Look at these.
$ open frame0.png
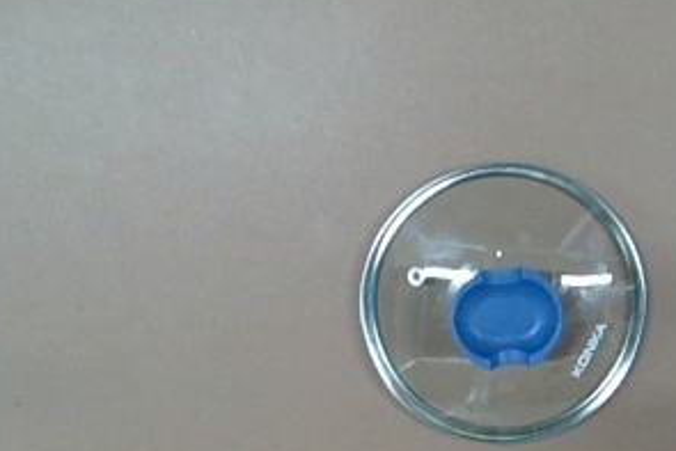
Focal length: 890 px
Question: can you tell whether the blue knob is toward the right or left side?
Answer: right

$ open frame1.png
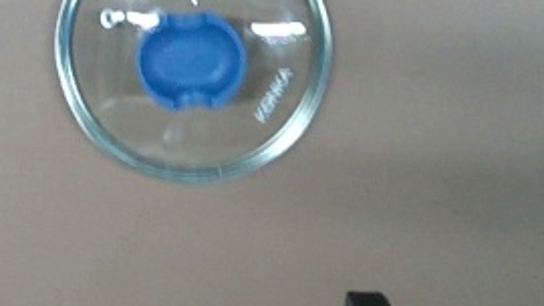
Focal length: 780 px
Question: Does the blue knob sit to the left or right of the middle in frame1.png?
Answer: left

